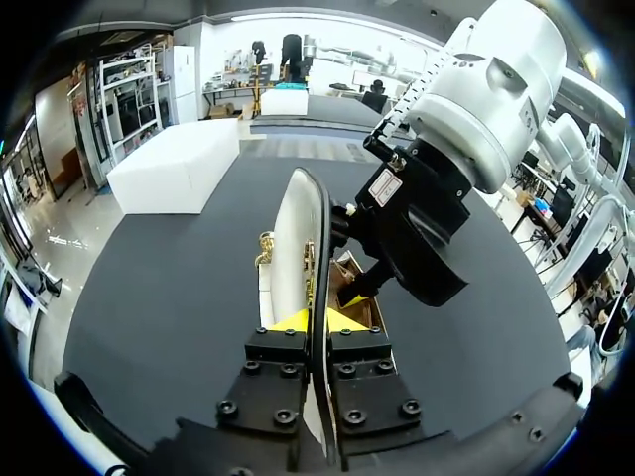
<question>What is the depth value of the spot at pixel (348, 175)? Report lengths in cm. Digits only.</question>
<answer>66.9</answer>
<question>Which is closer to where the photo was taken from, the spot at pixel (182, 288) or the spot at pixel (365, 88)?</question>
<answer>spot at pixel (182, 288)</answer>
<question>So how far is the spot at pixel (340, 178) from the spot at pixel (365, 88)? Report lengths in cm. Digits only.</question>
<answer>483.5</answer>
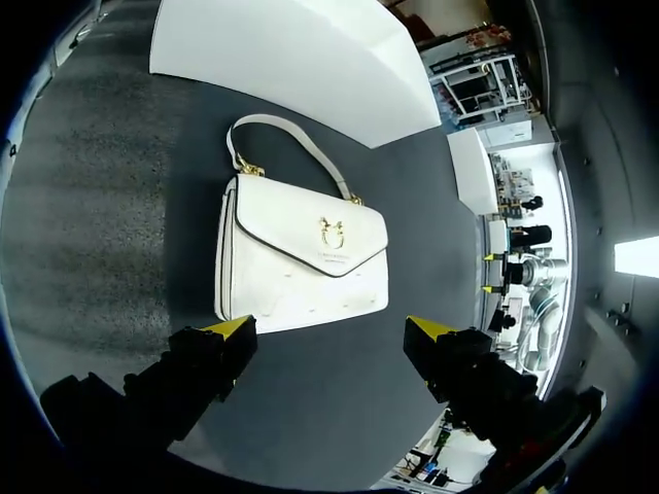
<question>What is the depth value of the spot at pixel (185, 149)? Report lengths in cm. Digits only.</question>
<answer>17.6</answer>
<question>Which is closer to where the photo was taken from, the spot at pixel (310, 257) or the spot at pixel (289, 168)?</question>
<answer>spot at pixel (310, 257)</answer>
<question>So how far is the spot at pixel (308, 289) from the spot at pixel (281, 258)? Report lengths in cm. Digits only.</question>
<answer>3.9</answer>
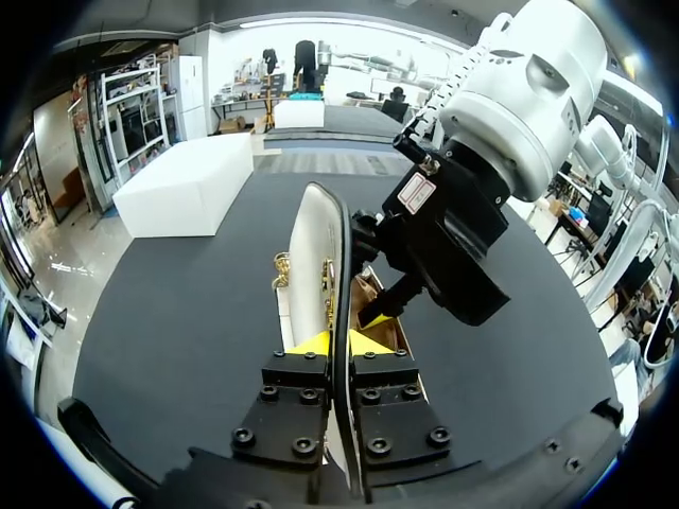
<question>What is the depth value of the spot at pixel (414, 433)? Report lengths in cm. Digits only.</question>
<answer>4.8</answer>
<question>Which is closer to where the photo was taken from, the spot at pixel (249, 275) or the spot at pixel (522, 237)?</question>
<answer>spot at pixel (249, 275)</answer>
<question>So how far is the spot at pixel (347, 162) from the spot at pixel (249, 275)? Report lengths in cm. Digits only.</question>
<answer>62.2</answer>
